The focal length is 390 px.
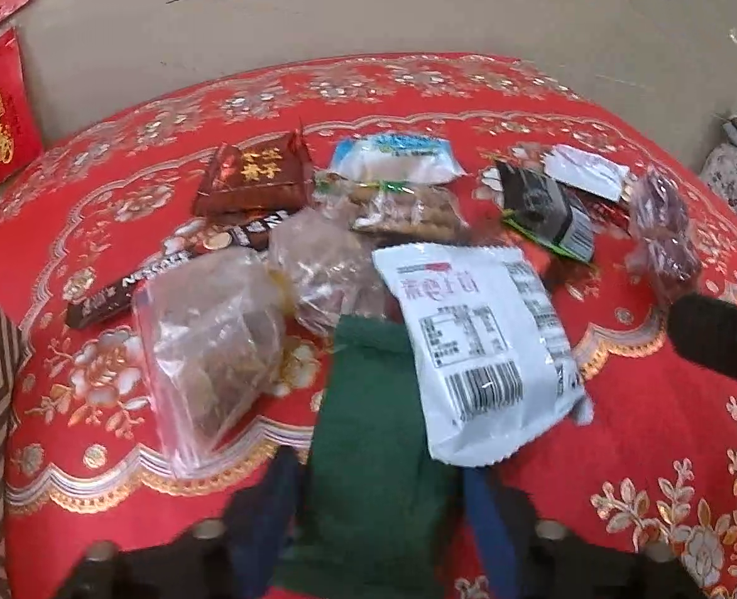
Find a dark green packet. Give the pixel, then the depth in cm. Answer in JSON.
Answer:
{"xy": [377, 457], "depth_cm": 10.9}

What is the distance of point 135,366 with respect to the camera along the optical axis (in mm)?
148

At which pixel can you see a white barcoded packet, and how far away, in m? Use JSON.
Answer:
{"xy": [479, 350], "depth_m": 0.110}

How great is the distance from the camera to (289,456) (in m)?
0.106

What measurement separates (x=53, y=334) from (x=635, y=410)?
293 mm

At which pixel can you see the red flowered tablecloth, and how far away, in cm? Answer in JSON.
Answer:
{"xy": [666, 488], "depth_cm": 10.3}

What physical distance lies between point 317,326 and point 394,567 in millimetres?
88

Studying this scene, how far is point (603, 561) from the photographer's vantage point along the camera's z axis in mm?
56

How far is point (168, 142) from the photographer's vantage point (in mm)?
323

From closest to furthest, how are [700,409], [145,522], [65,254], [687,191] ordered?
[145,522], [700,409], [65,254], [687,191]

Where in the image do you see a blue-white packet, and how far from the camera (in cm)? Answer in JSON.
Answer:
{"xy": [397, 158], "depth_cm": 21.8}

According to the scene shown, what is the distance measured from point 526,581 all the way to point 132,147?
0.452 metres

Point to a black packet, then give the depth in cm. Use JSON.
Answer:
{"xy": [546, 212], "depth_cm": 16.9}

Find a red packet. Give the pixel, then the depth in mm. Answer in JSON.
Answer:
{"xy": [252, 173], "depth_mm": 199}

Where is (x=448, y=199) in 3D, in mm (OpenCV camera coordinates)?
(35, -45, 167)

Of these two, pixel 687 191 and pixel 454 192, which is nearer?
pixel 454 192

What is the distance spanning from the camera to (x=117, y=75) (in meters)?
0.435

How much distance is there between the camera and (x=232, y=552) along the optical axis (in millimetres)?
64

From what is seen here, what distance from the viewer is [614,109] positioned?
67.7 centimetres

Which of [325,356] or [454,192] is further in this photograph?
[454,192]

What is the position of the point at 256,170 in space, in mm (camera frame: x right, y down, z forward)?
(-61, -72, 199)

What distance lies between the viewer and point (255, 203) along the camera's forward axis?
0.691 ft

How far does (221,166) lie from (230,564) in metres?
0.200
